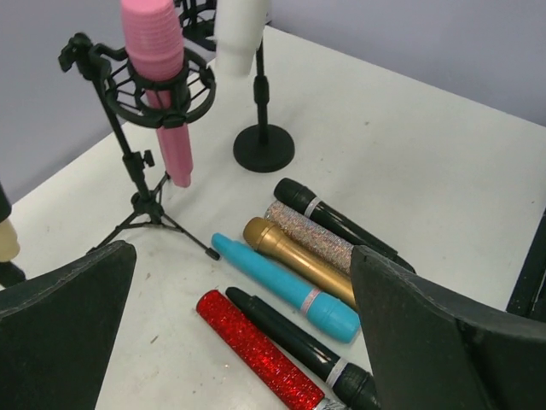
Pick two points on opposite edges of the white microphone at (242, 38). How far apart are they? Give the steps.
Real size ≈ 3.1 cm
Edge pixels: (214, 38), (261, 38)
Size in the image = 261 − 214 = 47 px
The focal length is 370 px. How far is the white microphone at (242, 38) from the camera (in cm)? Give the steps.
Depth = focal length × real size / size in the image = 370 × 3.1 / 47 = 24.4 cm
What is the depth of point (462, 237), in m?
0.55
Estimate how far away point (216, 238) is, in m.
0.54
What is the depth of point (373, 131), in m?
0.69
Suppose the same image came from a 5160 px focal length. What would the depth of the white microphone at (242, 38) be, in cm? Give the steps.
Depth = focal length × real size / size in the image = 5160 × 3.1 / 47 = 340.3 cm
